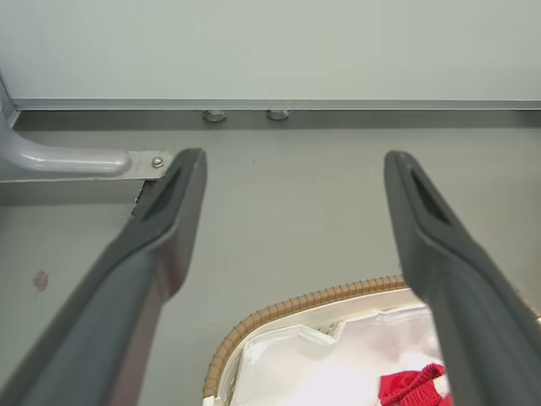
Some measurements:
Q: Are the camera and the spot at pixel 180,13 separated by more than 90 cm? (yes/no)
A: No
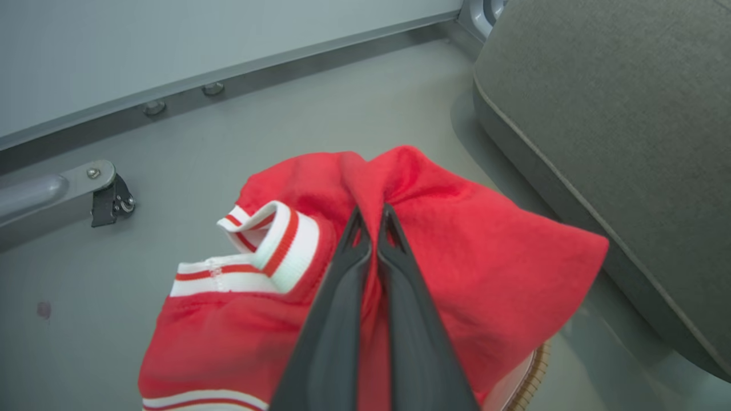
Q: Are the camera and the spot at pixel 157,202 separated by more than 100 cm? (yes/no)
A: No
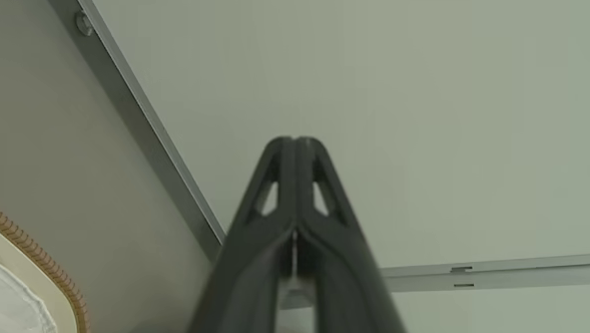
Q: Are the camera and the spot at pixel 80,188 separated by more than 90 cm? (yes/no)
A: No
